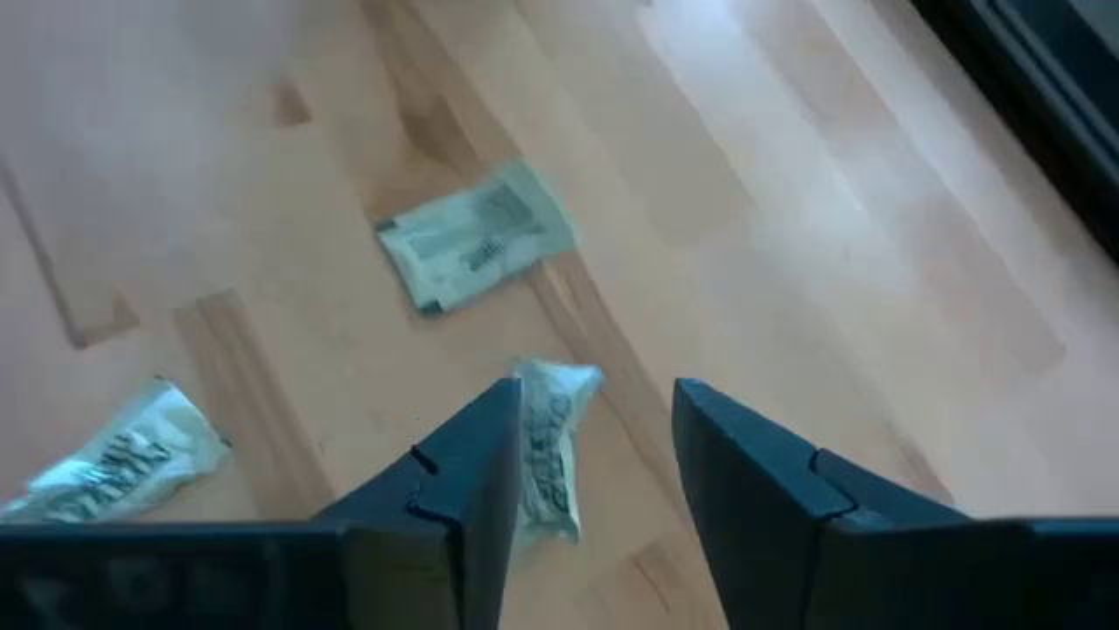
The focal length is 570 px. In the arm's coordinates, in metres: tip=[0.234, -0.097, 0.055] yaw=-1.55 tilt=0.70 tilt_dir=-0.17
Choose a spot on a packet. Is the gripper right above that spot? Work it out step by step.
Packet: at (479, 233)
Where the gripper would land: (558, 441)
Error right in the image ≈ -0.026 m
Error up in the image ≈ 0.068 m
Image right, in the arm's axes = (cos(yaw), sin(yaw)) = (cos(-1.55), sin(-1.55)) = (0.021, -1.000)
Image up, in the arm's axes = (-sin(yaw), cos(yaw)) = (1.000, 0.021)
Move = error right * image right + error up * image up = -0.026 * (0.021, -1.000) + 0.068 * (1.000, 0.021) = (0.067, 0.027) m
New position = tip + move = (0.234, -0.097) + (0.067, 0.027) = (0.301, -0.070) m
Length of the move = sqrt(0.067^2 + 0.027^2) = 0.072 m
Lined up (within 0.02 m)? 0.072 >= 0.02, so no
